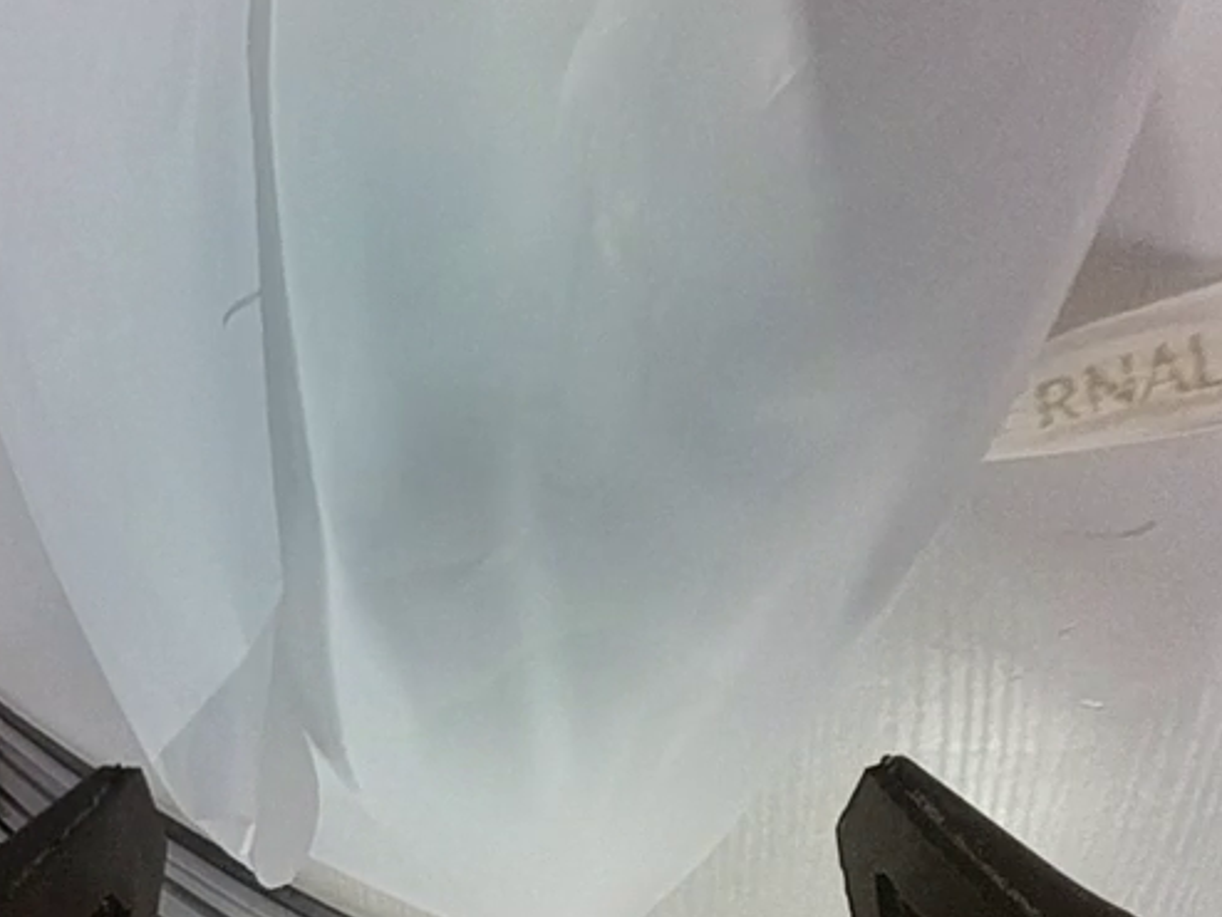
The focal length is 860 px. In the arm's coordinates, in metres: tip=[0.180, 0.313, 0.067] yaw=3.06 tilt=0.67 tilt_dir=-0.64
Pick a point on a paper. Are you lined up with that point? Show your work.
Paper: at (544, 368)
Where the gripper would land if lowered straight down: (730, 621)
Error right in the image: about -0.042 m
Error up in the image: about 0.046 m
Image right, in the arm's axes = (cos(yaw), sin(yaw)) = (cos(3.06), sin(3.06)) = (-0.997, 0.082)
Image up, in the arm's axes = (-sin(yaw), cos(yaw)) = (-0.082, -0.997)
Move = error right * image right + error up * image up = -0.042 * (-0.997, 0.082) + 0.046 * (-0.082, -0.997) = (0.038, -0.049) m
New position = tip + move = (0.180, 0.313) + (0.038, -0.049) = (0.218, 0.264) m
Distance to move = sqrt(0.038^2 + (-0.049)^2) = 0.062 m
Lined up (within 0.02 m)? 0.062 >= 0.02, so no
